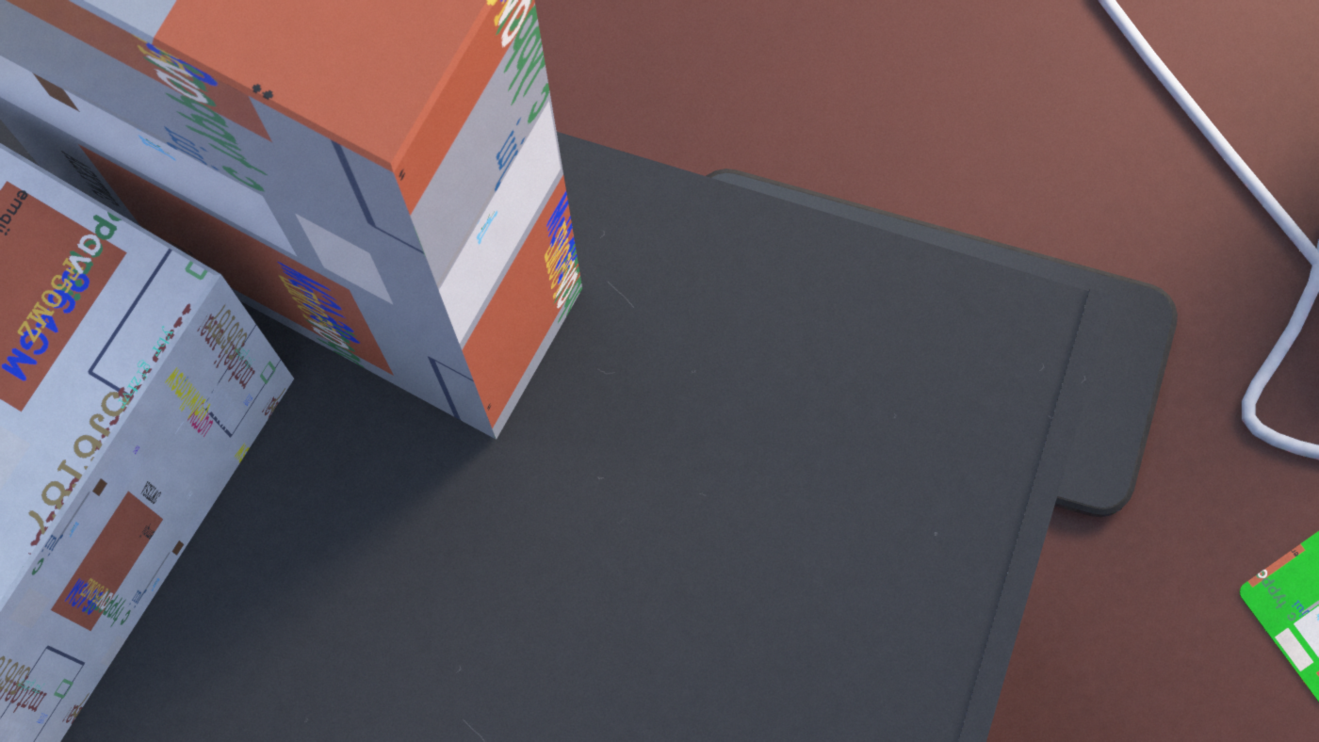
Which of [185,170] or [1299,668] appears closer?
[185,170]

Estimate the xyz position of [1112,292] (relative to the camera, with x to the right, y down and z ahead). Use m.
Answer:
(0.145, -0.025, 0.861)

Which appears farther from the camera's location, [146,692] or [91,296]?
[146,692]

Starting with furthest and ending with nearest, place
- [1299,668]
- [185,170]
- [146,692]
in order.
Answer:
[1299,668] > [146,692] > [185,170]

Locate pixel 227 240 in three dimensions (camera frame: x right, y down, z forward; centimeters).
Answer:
(-7.7, -2.3, 47.6)

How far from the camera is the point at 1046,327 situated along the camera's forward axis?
53.8 cm

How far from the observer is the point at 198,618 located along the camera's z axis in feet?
1.732

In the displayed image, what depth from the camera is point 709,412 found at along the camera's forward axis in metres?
0.535

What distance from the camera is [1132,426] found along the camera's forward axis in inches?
33.51

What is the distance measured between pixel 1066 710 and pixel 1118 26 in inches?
8.90

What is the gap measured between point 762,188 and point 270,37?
52.3 cm

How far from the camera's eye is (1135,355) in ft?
2.809

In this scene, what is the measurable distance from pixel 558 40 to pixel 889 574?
39.9 centimetres

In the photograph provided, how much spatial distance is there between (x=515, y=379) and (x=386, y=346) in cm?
3.5

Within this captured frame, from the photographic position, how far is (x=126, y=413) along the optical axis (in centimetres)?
44.9

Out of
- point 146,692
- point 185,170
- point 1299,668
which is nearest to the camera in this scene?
point 185,170

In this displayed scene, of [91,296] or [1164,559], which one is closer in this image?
[91,296]

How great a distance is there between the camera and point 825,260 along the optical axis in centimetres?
54.2

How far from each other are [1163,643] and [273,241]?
46.6 cm

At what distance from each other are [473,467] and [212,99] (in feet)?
0.583

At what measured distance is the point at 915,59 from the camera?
88.6cm

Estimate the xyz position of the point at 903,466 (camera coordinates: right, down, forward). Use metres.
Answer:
(0.049, 0.019, 0.533)

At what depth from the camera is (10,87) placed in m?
0.444
